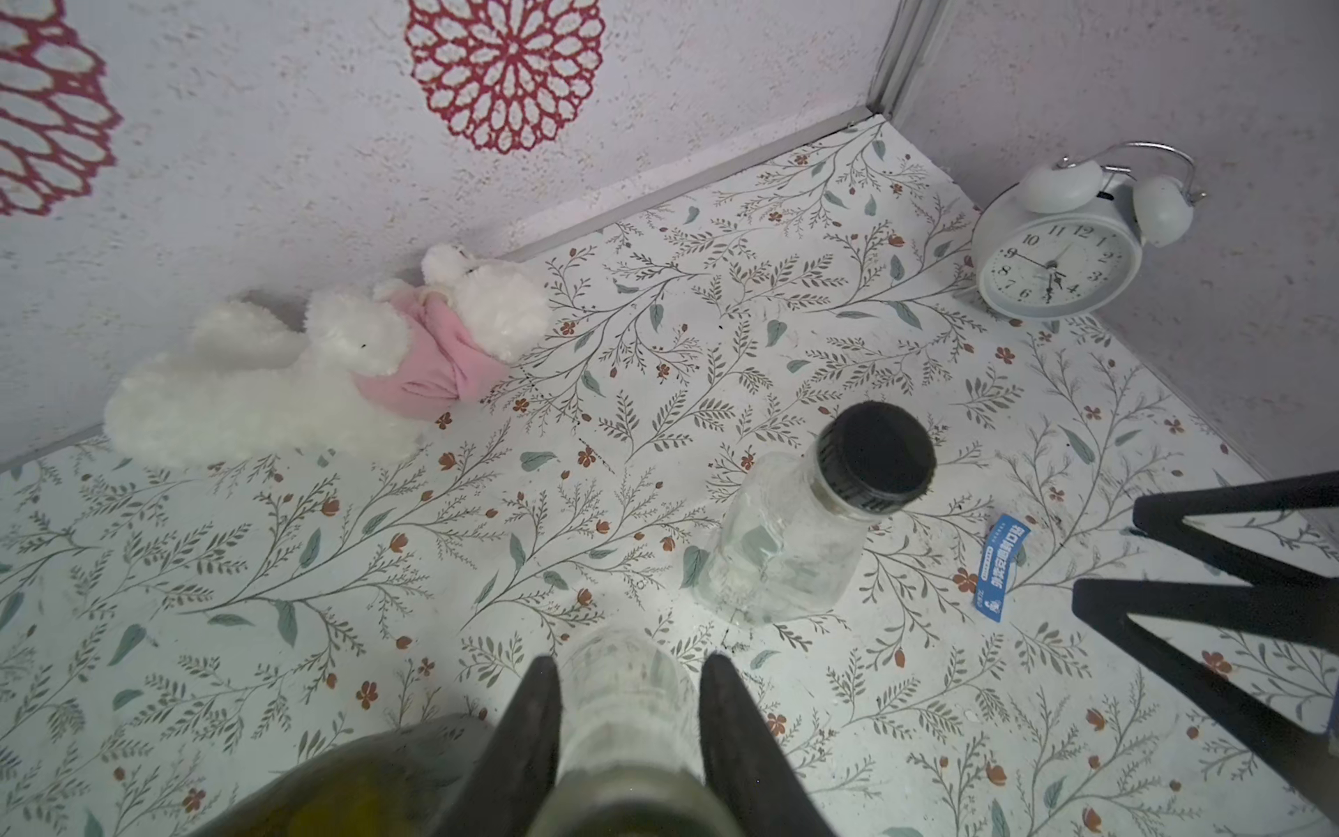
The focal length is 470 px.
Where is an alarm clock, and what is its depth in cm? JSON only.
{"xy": [1062, 234], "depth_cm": 37.4}
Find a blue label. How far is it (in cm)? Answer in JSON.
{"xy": [1006, 536], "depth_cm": 35.9}
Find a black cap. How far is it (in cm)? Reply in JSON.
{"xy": [876, 448], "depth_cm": 13.0}
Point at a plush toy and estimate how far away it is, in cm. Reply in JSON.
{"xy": [262, 388], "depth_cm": 33.0}
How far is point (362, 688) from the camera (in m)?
0.349
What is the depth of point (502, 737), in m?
0.073
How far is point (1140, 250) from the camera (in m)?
0.357
